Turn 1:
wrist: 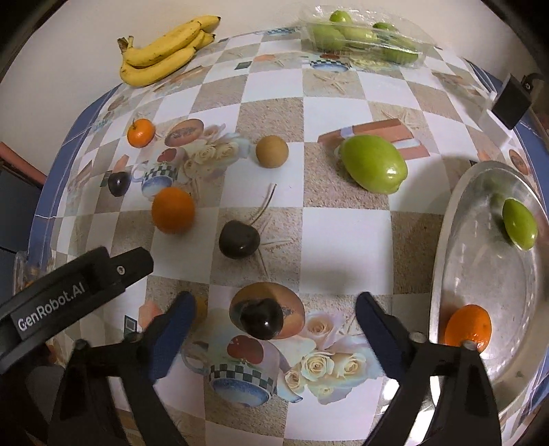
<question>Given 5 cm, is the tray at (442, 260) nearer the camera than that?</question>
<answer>No</answer>
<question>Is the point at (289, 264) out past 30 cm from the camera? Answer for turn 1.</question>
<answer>No</answer>
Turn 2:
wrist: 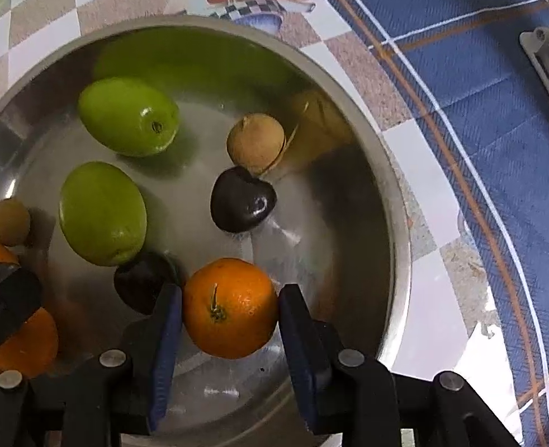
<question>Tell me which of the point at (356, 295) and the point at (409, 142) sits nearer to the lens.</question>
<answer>The point at (356, 295)</answer>
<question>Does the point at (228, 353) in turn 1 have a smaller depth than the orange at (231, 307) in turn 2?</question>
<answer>No</answer>
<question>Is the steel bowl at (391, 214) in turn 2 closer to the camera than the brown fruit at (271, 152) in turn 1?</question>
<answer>Yes</answer>
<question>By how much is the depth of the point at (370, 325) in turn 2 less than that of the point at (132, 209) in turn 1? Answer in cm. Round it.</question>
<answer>6 cm</answer>
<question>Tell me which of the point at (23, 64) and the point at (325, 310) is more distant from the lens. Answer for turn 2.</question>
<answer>The point at (23, 64)</answer>
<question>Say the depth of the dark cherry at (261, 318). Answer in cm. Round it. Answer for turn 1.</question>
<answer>Roughly 12 cm</answer>
